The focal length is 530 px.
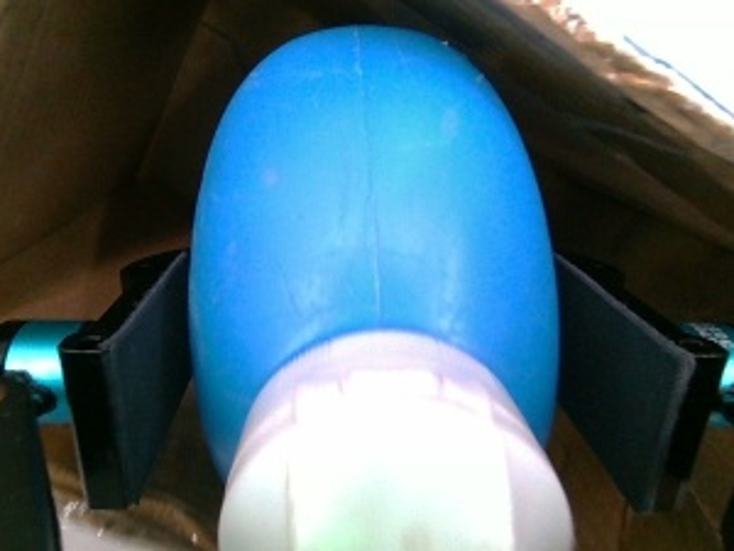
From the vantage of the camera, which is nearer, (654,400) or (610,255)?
(654,400)

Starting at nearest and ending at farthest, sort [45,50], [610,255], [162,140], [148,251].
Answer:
[45,50]
[148,251]
[162,140]
[610,255]

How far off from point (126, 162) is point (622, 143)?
161 mm

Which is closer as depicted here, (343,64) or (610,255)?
(343,64)

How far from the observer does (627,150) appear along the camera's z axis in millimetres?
94

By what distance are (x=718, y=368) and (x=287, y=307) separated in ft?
0.186

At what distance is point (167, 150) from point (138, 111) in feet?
0.149

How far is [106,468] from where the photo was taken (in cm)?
6.9

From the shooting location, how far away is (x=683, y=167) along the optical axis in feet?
0.269

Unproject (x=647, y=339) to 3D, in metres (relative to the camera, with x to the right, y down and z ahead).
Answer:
(0.040, 0.009, 0.079)

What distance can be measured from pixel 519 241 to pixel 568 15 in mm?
28

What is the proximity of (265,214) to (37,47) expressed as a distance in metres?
0.055

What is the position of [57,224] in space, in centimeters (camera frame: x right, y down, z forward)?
(-8.5, -1.4, 13.8)

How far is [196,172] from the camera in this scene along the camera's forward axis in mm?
222

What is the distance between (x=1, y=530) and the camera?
0.046 m

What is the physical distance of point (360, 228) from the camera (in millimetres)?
70

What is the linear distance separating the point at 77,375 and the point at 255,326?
0.080 feet

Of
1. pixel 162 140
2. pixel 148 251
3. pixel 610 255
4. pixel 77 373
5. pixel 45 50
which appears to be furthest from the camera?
pixel 610 255

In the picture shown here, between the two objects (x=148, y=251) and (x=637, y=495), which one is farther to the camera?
(x=148, y=251)

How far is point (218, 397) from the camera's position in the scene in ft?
0.233

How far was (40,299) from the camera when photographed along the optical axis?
0.371 ft

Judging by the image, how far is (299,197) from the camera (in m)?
0.072

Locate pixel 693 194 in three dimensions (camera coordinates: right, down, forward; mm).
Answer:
(55, -14, 94)
